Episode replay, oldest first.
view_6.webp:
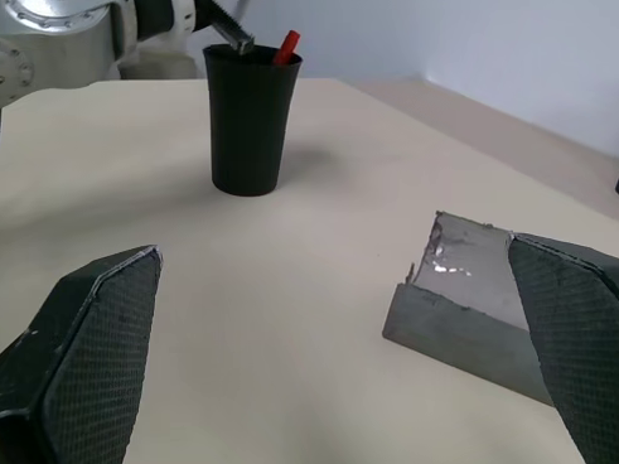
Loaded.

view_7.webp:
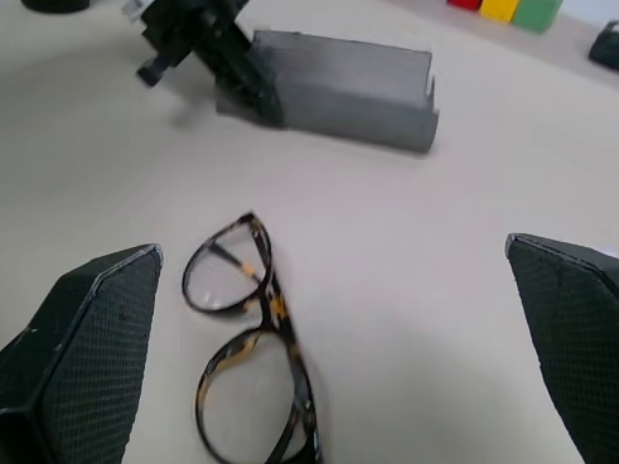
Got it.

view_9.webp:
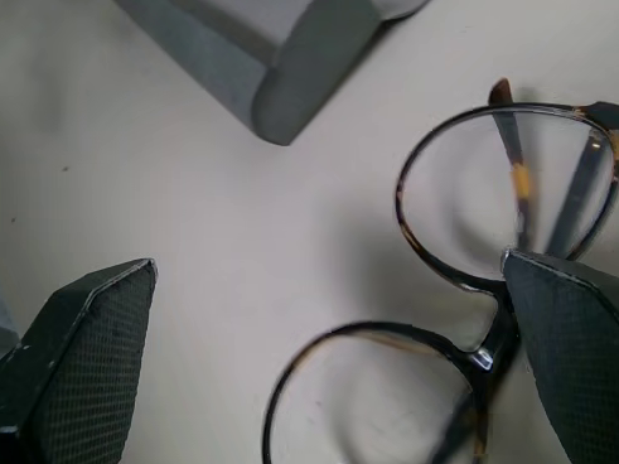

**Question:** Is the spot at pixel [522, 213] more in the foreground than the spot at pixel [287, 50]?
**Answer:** Yes.

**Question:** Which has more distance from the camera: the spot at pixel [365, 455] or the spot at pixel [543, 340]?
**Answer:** The spot at pixel [365, 455].

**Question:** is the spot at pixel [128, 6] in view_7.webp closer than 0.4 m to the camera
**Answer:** Yes.

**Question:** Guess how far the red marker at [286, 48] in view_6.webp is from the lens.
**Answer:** 0.413 m.

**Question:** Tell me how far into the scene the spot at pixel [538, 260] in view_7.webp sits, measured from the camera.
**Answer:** 0.091 m.

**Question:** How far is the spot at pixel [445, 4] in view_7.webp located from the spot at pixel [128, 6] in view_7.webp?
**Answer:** 0.484 m.

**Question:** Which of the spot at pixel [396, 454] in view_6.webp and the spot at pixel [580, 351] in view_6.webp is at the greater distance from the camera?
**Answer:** The spot at pixel [396, 454] in view_6.webp.

